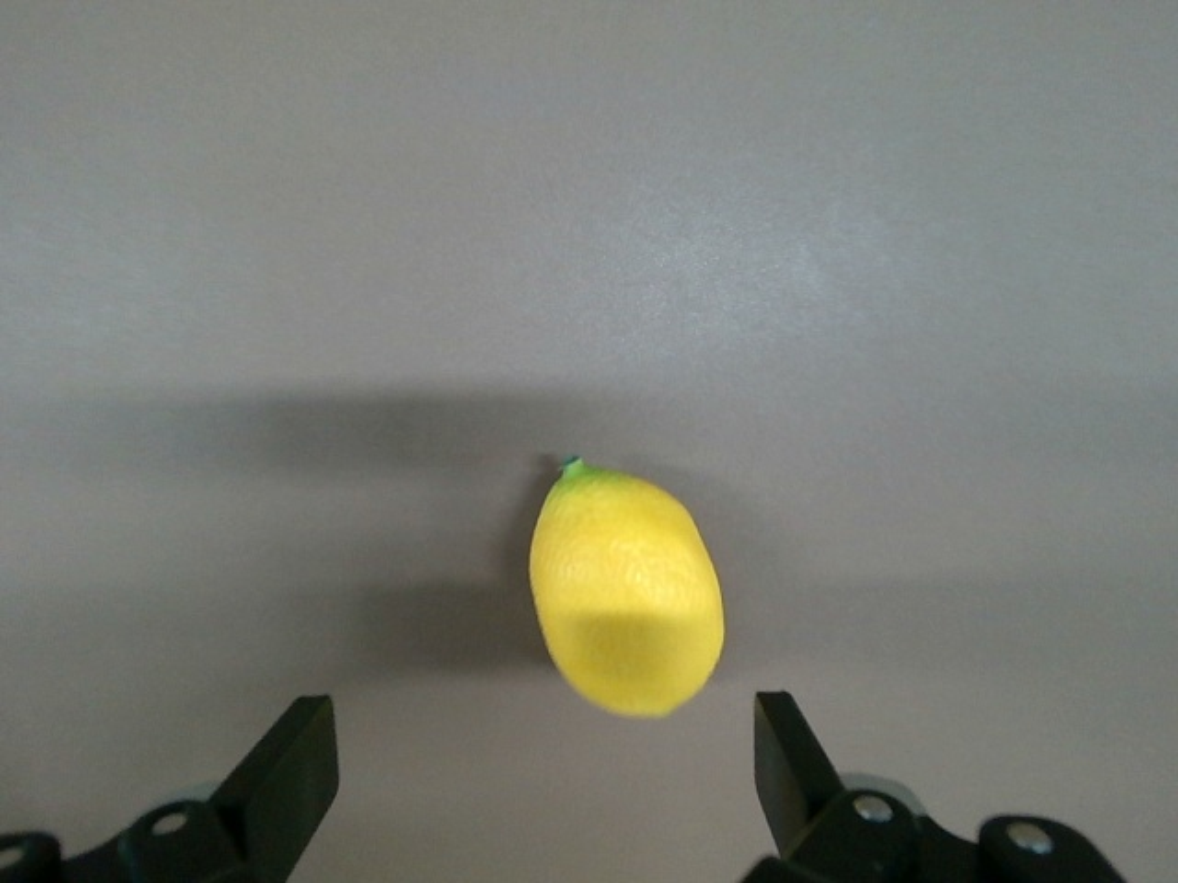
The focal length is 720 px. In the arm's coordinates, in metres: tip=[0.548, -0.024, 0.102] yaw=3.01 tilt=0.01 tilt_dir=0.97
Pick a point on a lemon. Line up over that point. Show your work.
Lemon: at (623, 574)
Spot straight below the gripper: (557, 618)
Offset right in the picture ≈ 0.020 m
Offset up in the picture ≈ 0.014 m
Picture right, in the arm's axes = (cos(yaw), sin(yaw)) = (cos(3.01), sin(3.01)) = (-0.991, 0.131)
Picture up, in the arm's axes = (-sin(yaw), cos(yaw)) = (-0.131, -0.991)
Move = offset right × picture right + offset up × picture up = 0.020 × (-0.991, 0.131) + 0.014 × (-0.131, -0.991) = (-0.022, -0.011) m
Target = tip + move = (0.548, -0.024) + (-0.022, -0.011) = (0.526, -0.035) m
Distance to move = √((-0.022)² + (-0.011)²) = 0.025 m
Lined up to begin with (within 0.02 m)? 0.025 ≥ 0.02, so no
